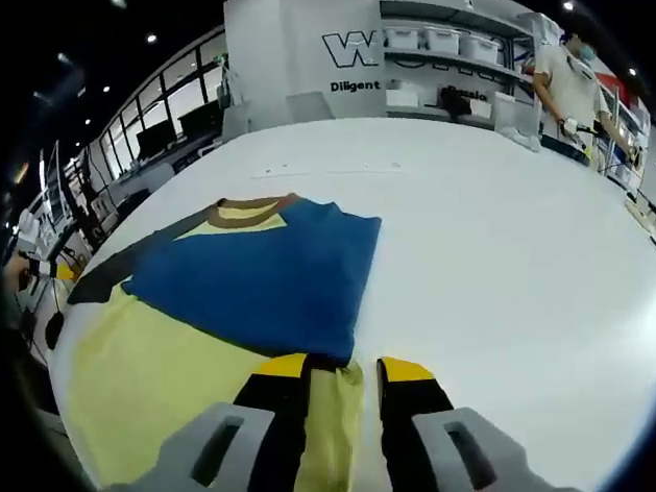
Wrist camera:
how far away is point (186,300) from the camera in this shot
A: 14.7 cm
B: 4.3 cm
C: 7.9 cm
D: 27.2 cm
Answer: A
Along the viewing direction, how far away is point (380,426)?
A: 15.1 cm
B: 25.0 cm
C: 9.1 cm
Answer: C
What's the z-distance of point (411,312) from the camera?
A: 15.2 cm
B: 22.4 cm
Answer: A
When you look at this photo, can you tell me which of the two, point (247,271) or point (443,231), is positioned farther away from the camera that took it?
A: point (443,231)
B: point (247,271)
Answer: A
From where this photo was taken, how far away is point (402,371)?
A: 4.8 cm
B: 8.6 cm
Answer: B
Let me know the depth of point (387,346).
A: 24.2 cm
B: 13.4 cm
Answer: B
